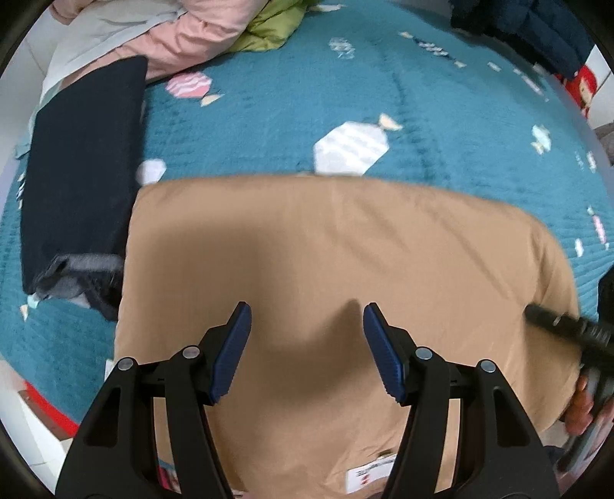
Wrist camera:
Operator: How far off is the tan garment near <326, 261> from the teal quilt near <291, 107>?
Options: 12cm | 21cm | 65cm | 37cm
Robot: 21cm
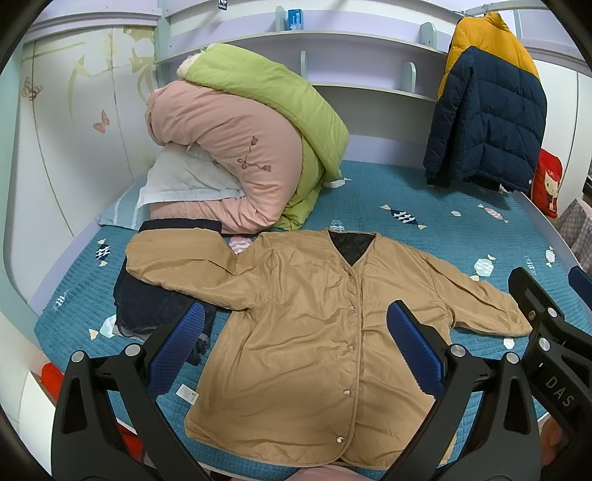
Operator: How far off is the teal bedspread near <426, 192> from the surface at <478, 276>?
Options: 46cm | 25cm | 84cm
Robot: 46cm
